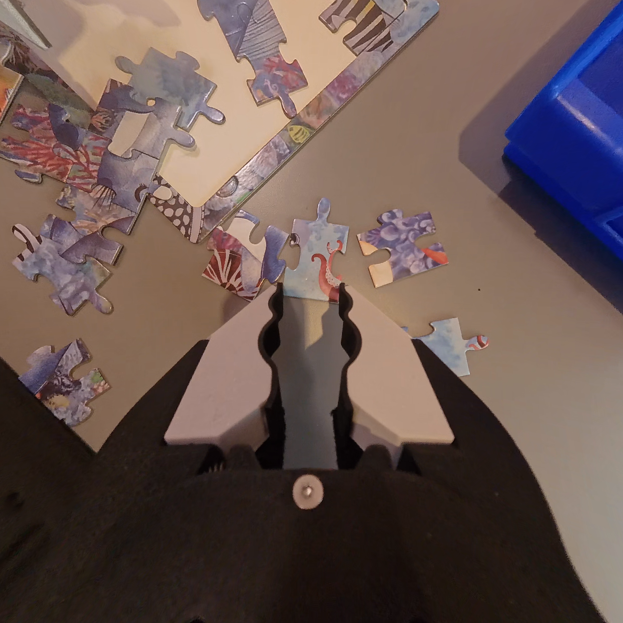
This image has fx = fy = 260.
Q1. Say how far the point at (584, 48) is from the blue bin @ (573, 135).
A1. ~2.9 centimetres

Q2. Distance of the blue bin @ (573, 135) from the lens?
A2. ~11.4 centimetres

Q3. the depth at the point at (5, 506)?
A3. ~12.8 centimetres

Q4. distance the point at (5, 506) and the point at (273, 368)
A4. ~16.5 centimetres

